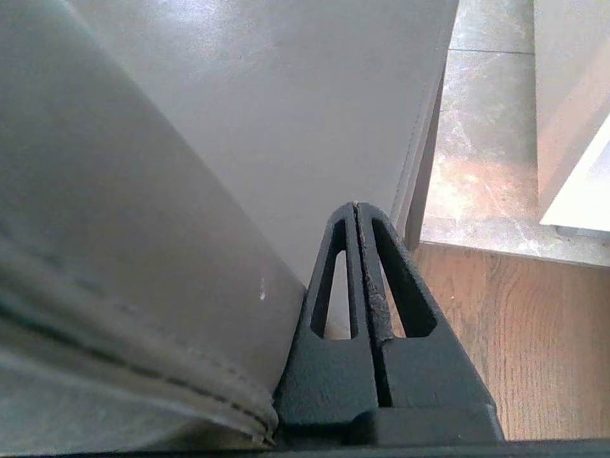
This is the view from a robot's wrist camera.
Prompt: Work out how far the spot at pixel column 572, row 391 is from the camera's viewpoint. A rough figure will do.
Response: 649 millimeters

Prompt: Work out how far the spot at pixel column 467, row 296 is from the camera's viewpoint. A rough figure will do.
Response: 758 millimeters

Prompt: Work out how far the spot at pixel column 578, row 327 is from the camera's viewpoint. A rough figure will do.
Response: 694 millimeters

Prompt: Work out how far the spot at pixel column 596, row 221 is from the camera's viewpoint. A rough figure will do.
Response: 653 millimeters

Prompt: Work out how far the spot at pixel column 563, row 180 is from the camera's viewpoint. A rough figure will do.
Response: 616 millimeters

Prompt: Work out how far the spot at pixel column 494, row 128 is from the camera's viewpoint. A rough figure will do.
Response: 945 millimeters

